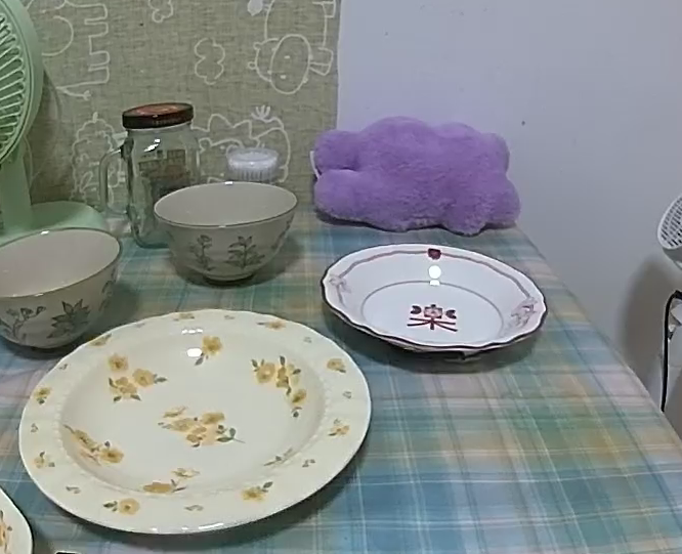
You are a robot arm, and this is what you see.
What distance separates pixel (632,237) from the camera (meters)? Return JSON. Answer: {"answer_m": 0.823}
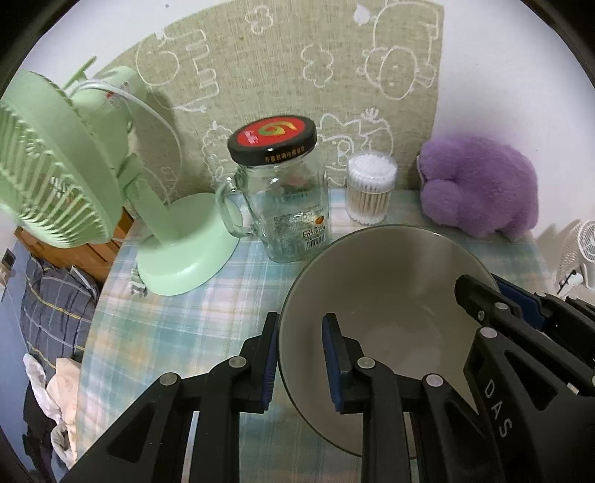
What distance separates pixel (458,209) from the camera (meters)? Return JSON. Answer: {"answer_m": 0.221}
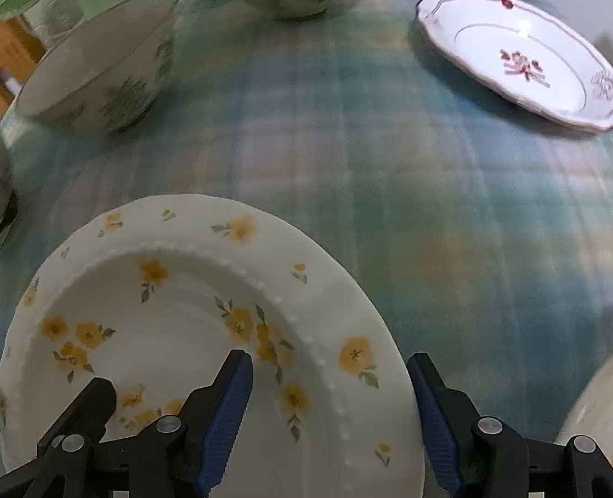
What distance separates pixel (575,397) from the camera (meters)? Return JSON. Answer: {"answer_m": 0.112}
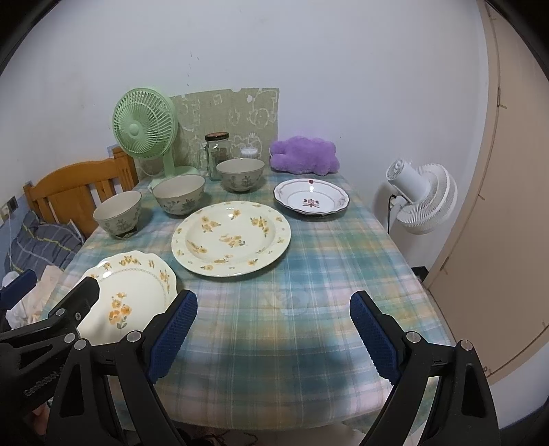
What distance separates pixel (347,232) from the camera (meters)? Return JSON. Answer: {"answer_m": 0.413}
